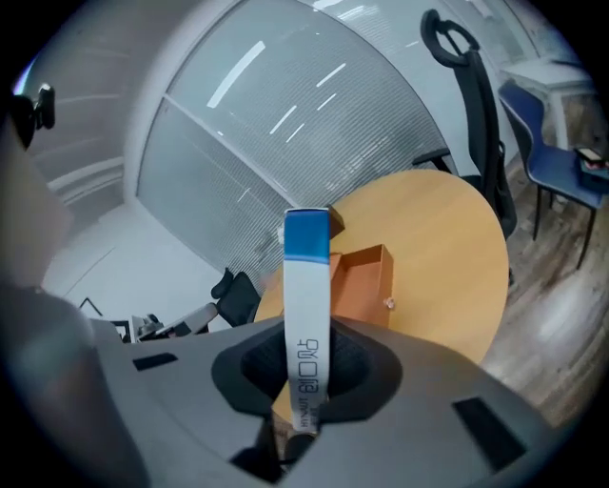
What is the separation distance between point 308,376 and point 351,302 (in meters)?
0.257

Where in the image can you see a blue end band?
[307, 235]

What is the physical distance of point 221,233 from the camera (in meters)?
1.154

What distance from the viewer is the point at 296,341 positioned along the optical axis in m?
0.076

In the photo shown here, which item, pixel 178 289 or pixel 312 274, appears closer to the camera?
pixel 312 274

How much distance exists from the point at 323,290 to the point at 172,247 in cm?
178.7

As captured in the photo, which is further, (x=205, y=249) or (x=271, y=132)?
(x=205, y=249)

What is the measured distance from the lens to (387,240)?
1.160 feet

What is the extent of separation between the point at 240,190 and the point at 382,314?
1088 millimetres

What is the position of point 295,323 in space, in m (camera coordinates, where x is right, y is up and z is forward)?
(-0.006, -0.046, 0.076)

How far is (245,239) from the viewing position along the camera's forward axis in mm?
1175

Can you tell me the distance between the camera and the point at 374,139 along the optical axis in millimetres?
703

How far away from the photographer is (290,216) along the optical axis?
8.0 cm

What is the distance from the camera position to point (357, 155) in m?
0.770

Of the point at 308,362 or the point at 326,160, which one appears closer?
the point at 308,362

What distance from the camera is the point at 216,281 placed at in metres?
1.331

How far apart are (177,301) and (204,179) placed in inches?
44.61

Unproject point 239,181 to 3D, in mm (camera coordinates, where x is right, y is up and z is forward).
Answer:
(-480, 442, 923)
